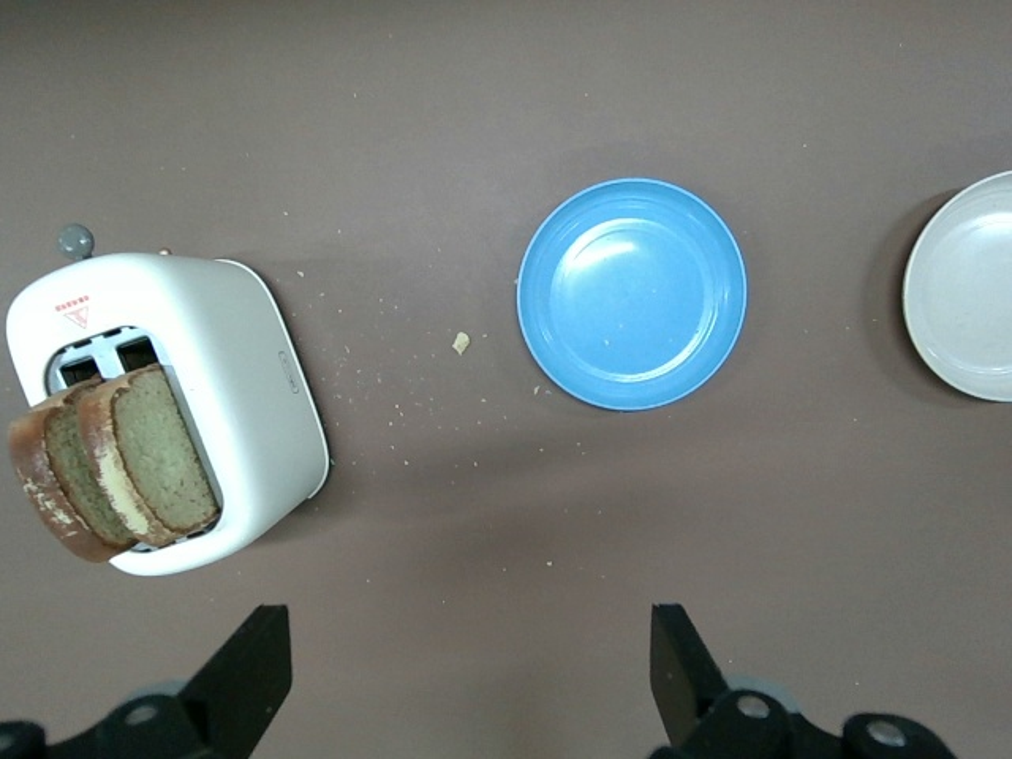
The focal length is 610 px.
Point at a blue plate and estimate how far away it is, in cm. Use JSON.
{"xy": [630, 285], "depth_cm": 54.0}
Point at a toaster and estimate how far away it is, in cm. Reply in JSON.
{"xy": [111, 315], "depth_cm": 40.1}
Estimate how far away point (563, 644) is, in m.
0.59
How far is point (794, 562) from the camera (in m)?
0.58
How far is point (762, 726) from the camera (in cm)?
9.8
